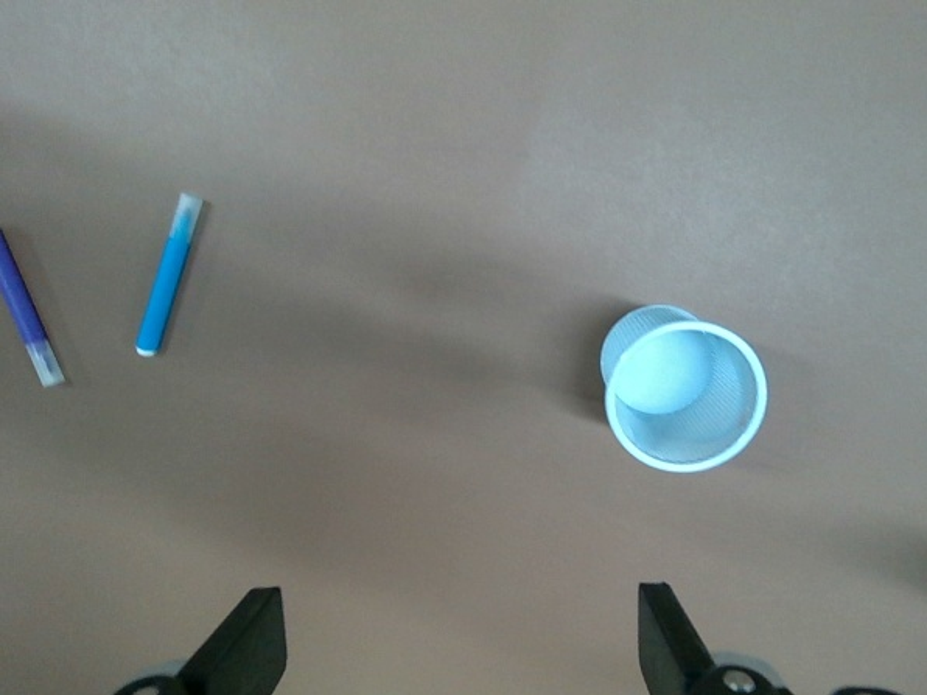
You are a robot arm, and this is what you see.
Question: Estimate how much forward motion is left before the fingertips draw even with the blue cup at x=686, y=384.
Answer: 27.1 centimeters

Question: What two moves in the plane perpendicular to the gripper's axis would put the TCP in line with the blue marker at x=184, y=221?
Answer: 22.2 centimeters left / 14.1 centimeters up

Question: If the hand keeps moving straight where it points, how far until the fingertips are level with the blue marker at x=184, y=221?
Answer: 30.1 centimeters

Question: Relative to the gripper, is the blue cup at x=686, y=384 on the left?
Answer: no

